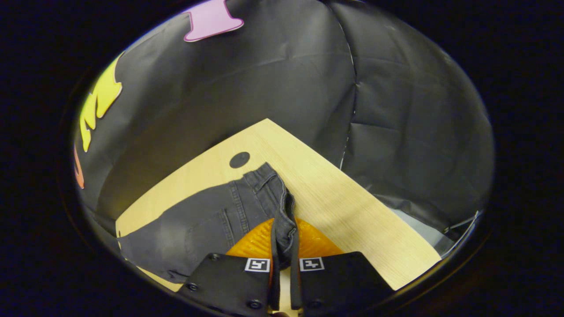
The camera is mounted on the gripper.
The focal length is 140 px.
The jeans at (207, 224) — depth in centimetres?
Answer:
18.5 cm
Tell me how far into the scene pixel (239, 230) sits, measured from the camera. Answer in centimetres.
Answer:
16.7 cm
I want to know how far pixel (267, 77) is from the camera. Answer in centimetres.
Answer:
31.8 cm
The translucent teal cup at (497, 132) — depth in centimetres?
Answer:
I don't see a translucent teal cup.
